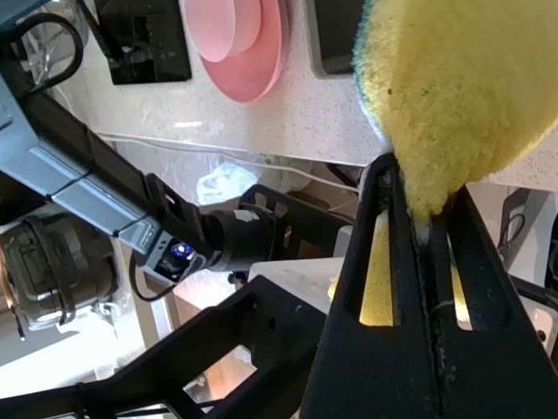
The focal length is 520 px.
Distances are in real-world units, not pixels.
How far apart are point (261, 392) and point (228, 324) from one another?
3.29 inches

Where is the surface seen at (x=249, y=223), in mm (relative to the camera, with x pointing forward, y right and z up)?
(734, -38, -18)

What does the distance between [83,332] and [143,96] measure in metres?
0.948

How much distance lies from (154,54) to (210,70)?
247 mm

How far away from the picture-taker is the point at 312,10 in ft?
1.935

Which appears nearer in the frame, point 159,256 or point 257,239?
point 159,256

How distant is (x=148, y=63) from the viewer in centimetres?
94.9

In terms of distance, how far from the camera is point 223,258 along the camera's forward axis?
2.321 feet

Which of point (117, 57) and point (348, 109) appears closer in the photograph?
point (348, 109)

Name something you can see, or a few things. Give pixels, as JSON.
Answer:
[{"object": "sponge", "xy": [475, 52]}]

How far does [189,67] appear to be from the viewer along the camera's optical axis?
83.6 centimetres

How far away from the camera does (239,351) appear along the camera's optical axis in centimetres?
40.4

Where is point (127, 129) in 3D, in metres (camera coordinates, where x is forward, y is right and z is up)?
(1.090, -0.294, 0.160)

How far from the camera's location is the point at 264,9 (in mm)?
613

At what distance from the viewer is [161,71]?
915 millimetres

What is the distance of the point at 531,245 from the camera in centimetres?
113.0

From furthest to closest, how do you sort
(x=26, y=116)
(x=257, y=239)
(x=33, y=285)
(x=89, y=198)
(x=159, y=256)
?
(x=33, y=285), (x=257, y=239), (x=159, y=256), (x=89, y=198), (x=26, y=116)

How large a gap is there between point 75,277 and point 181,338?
3.552 ft
